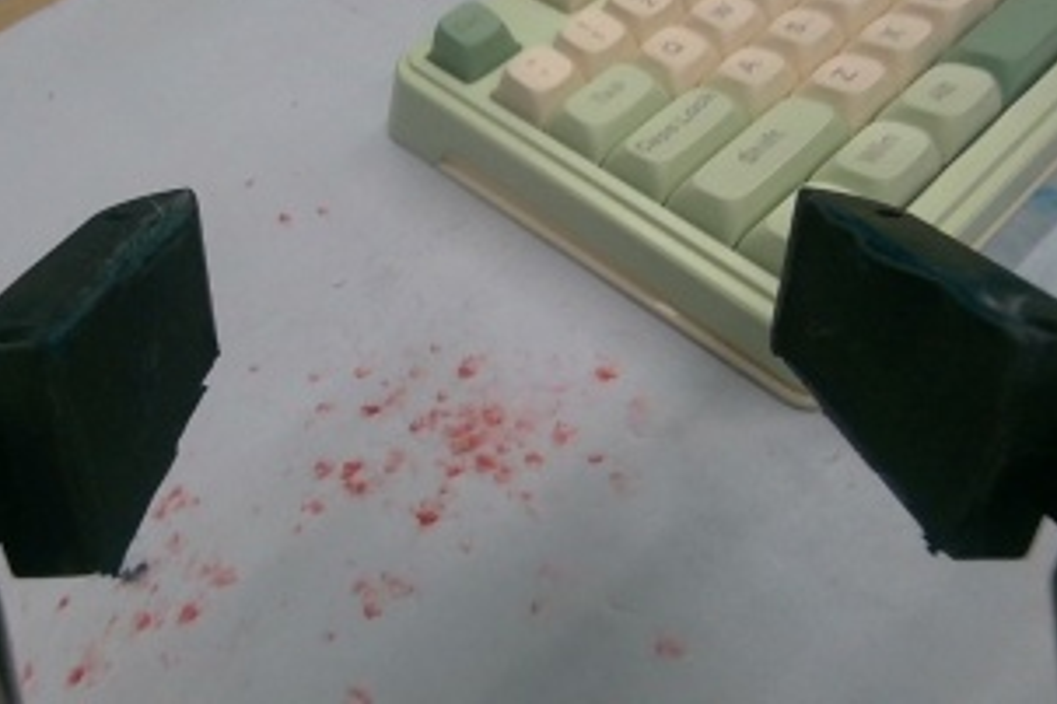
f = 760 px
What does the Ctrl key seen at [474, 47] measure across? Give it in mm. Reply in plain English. Around 20 mm, I'd say.
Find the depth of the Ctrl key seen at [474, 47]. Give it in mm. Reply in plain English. I'd say 199 mm.
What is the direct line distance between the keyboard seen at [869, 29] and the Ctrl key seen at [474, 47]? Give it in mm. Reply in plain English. roughly 96 mm
